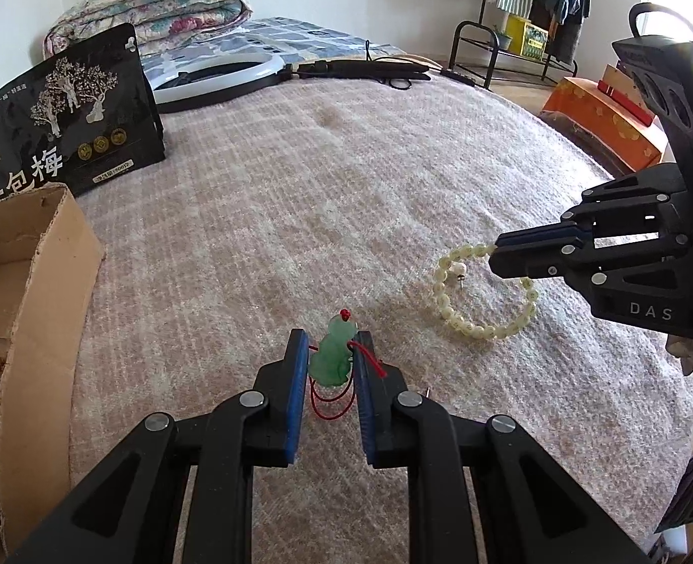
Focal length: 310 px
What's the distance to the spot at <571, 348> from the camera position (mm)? About 163 mm from the camera.
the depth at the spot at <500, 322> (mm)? The depth is 173 mm.
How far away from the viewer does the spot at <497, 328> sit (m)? Roughly 0.168 m.
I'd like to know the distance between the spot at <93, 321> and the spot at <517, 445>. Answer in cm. Roughly 21.9 cm in a straight line.
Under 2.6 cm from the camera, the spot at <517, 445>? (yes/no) No
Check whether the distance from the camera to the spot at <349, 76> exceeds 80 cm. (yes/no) No
